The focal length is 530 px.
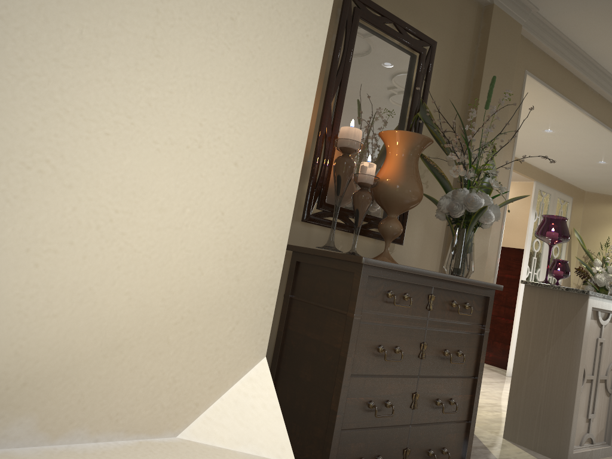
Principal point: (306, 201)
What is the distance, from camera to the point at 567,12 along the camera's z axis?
117 inches

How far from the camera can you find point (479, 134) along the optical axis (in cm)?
274

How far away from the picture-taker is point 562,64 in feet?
11.0

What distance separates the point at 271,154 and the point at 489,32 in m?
2.62

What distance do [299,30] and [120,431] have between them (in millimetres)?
383

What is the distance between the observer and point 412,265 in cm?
254

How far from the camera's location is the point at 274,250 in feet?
1.64

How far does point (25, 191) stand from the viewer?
0.37 meters

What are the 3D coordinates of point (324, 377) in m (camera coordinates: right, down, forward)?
(0.06, 0.58, 1.75)

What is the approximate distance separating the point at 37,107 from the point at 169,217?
5.0 inches

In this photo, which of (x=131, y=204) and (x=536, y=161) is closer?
(x=131, y=204)

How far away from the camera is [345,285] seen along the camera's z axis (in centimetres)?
177

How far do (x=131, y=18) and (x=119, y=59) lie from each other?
34 millimetres

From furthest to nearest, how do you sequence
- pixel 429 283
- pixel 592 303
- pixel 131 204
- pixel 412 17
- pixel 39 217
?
pixel 592 303
pixel 412 17
pixel 429 283
pixel 131 204
pixel 39 217

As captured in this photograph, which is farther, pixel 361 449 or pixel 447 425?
pixel 447 425

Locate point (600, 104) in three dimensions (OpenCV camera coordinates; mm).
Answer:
(2059, -673, 3702)

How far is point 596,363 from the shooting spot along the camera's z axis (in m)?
2.85

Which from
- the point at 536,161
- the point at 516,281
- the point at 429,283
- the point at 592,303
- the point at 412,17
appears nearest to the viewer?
the point at 429,283

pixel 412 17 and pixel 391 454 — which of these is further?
pixel 412 17

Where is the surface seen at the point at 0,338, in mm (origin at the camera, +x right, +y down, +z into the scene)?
(-209, 94, 363)

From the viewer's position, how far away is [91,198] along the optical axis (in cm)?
40

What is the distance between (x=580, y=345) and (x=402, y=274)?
146 cm

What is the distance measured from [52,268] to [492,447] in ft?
9.34
